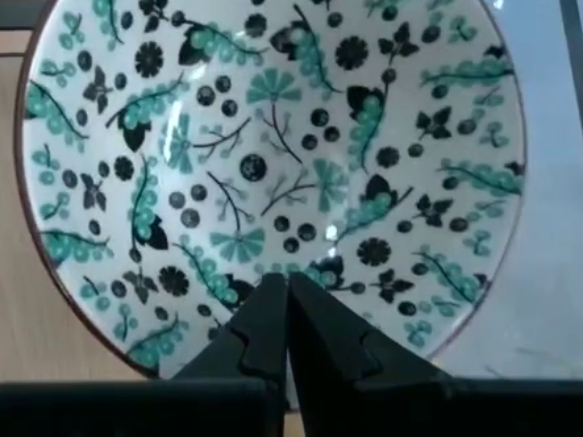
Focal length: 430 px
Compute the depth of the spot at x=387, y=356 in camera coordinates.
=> Its depth is about 65 mm.
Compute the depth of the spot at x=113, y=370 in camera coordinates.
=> Its depth is about 152 mm.
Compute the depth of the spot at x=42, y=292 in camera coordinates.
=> Its depth is about 148 mm.
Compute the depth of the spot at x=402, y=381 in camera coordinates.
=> Its depth is about 58 mm.
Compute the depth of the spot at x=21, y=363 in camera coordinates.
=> Its depth is about 144 mm.
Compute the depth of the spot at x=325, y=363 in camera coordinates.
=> Its depth is about 69 mm.
